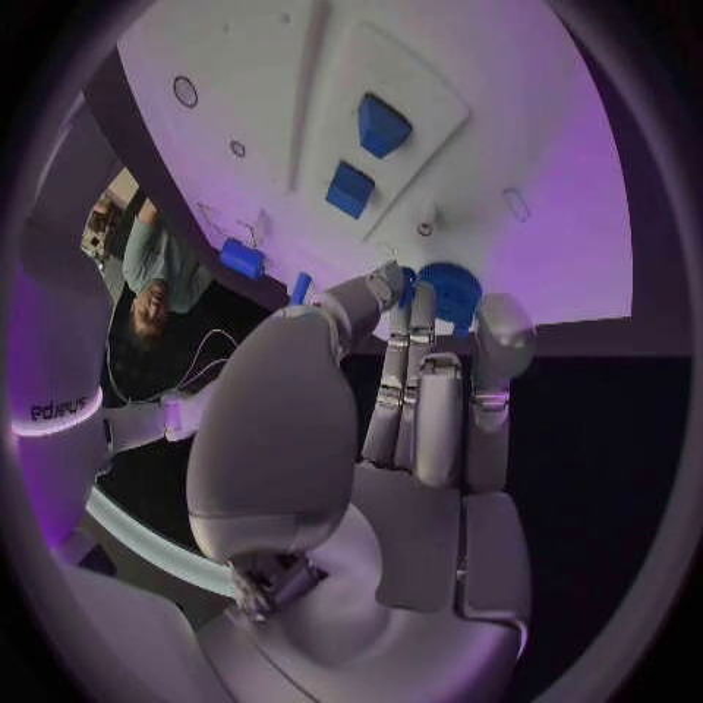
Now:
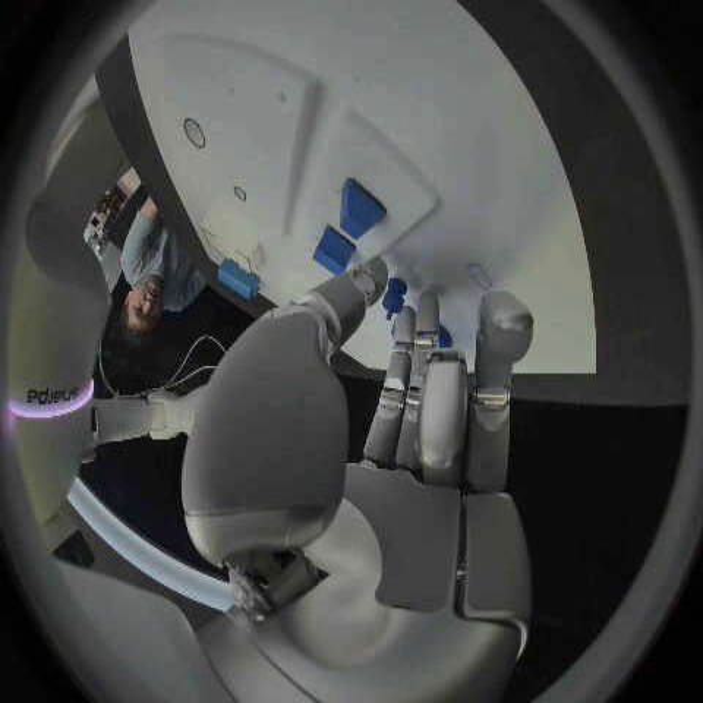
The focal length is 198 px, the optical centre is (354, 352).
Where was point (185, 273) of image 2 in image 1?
[189, 271]
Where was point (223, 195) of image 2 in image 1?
[219, 158]
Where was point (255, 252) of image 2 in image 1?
[258, 221]
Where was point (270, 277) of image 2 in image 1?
[276, 250]
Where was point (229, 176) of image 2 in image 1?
[225, 132]
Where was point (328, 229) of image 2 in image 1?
[342, 165]
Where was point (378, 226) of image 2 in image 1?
[402, 146]
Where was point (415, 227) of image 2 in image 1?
[442, 150]
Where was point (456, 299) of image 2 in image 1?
[488, 237]
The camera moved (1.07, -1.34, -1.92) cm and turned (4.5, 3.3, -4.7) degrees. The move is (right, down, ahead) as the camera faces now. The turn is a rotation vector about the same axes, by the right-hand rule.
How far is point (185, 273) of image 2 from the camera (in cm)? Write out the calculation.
In image 1: (189, 271)
Lens distortion: too large to triangulate
Depth ≈ 79.0 cm
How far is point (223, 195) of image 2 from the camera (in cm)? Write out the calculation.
In image 1: (219, 158)
Lens distortion: too large to triangulate
Depth ≈ 12.7 cm
